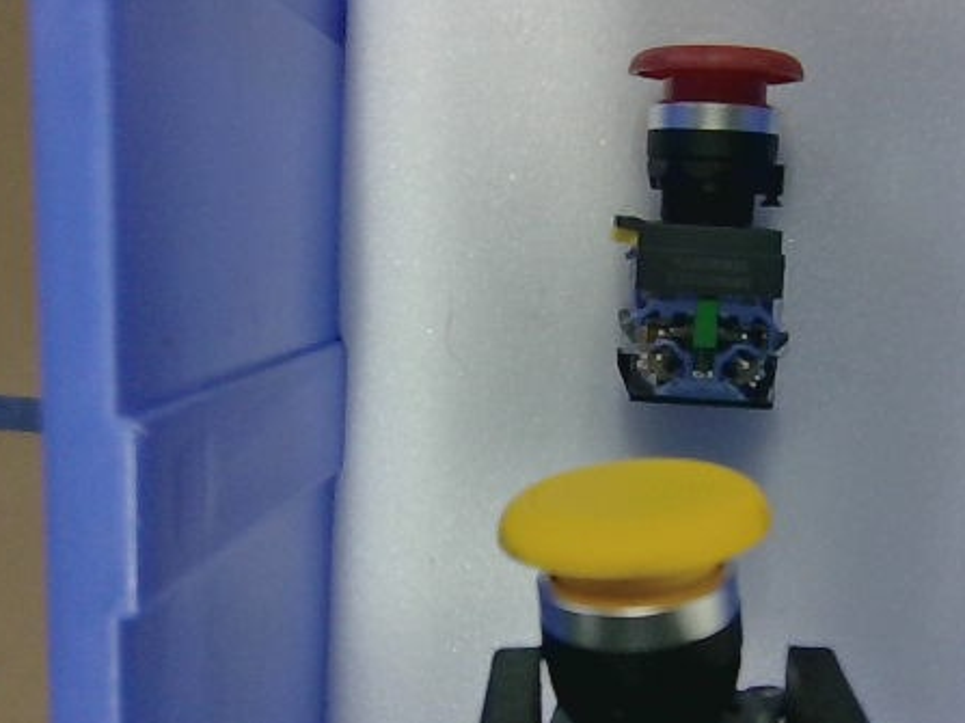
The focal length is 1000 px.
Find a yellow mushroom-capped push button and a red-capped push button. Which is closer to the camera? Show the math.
Yellow mushroom-capped push button: at (637, 519), depth ≈ 13.9 cm
Red-capped push button: at (707, 244), depth ≈ 21.7 cm
Compare the depths: 13.9 < 21.7
Closer: yellow mushroom-capped push button
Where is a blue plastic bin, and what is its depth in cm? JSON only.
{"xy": [229, 365], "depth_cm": 18.5}
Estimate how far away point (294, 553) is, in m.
0.23
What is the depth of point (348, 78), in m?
0.24
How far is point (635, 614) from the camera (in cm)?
13.1
